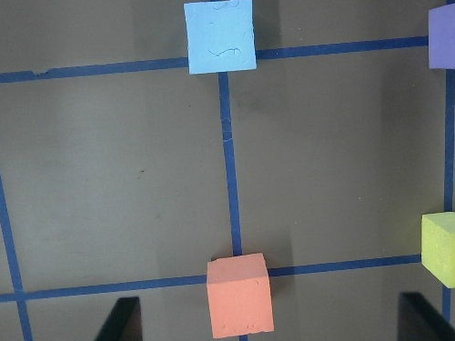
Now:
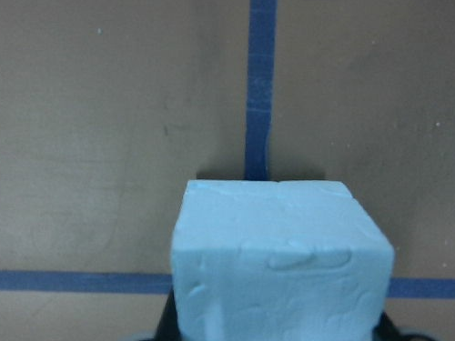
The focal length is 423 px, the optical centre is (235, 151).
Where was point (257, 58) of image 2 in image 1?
out of view
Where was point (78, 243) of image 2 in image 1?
[145, 47]
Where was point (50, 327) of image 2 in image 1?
[135, 90]
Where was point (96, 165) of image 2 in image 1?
[149, 10]
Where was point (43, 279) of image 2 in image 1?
[131, 66]
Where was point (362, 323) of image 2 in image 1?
[247, 18]
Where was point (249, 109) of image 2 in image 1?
out of view
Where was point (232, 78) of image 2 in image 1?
out of view
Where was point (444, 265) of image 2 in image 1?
[302, 39]
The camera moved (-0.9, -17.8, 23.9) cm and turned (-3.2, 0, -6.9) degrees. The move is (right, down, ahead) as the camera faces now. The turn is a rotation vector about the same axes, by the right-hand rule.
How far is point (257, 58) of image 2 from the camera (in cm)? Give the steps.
In image 1: out of view, so can't triangulate
Estimated depth ≈ 16.2 cm
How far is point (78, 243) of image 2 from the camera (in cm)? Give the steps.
In image 1: (145, 47)
Lens distortion: small
Without the rotation = (145, 47) rotated by (3.2, 0, 6.9) degrees = (158, 11)
Disparity in y = 11 − 243 = -232 px
Pixels from centre = 11 − 151 = -140 px
Depth = (focal length × move down − pixels from centre × move ahead) ÷ disparity = (423 × (-17.8) − (-140) × 23.9) ÷ (-232) = (-7529.4 − (-3346)) ÷ (-232) = -4183.4 ÷ (-232) = 18.0 cm
